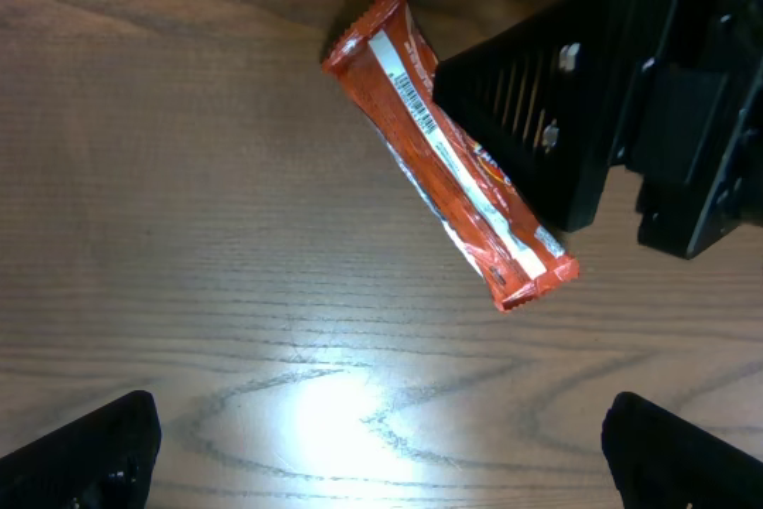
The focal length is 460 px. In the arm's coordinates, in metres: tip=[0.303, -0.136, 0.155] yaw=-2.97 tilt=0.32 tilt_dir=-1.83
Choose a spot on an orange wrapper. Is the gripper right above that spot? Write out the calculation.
Orange wrapper: at (383, 62)
Where the gripper would land: (337, 266)
Offset right in the picture ≈ 0.022 m
Offset up in the picture ≈ 0.104 m
Picture right, in the arm's axes = (cos(yaw), sin(yaw)) = (cos(-2.97), sin(-2.97)) = (-0.985, -0.171)
Picture up, in the arm's axes = (-sin(yaw), cos(yaw)) = (0.171, -0.985)
Move = offset right * picture right + offset up * picture up = 0.022 * (-0.985, -0.171) + 0.104 * (0.171, -0.985) = (-0.004, -0.106) m
Goal = tip + move = (0.303, -0.136) + (-0.004, -0.106) = (0.299, -0.242) m
Distance to move = sqrt((-0.004)^2 + (-0.106)^2) = 0.106 m
Lined up (within 0.02 m)? 0.106 >= 0.02, so no
